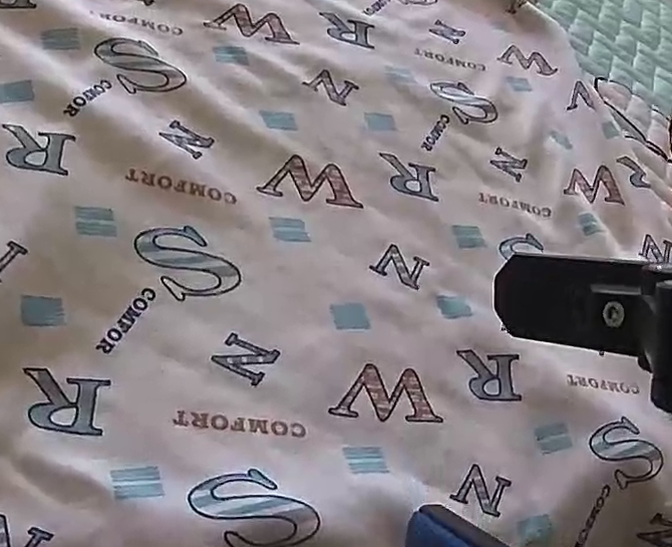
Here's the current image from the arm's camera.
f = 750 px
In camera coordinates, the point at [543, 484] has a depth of 0.23 m.
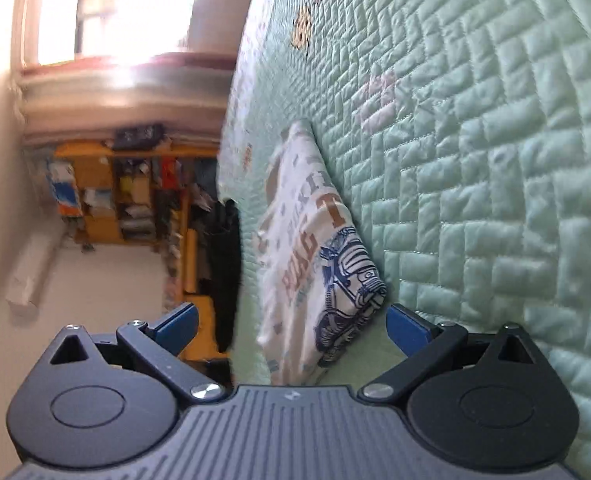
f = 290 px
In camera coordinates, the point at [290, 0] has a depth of 0.42 m.
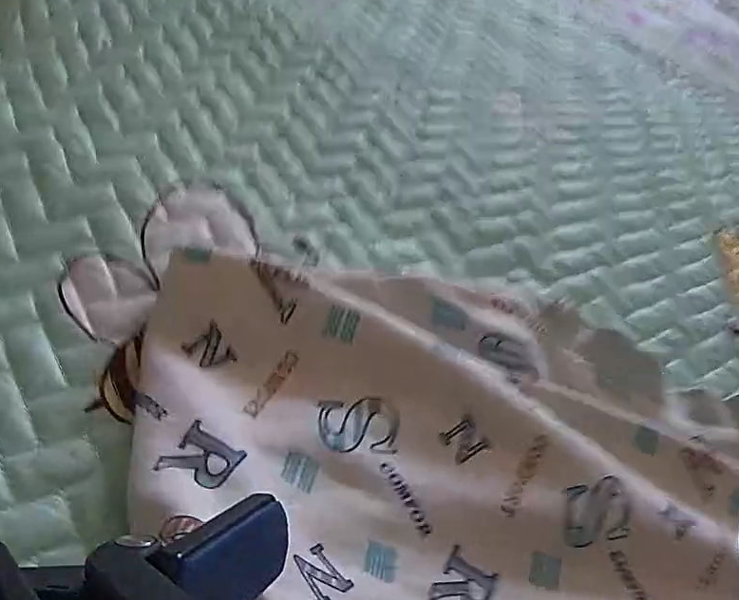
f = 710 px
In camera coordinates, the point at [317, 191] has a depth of 0.31 m.
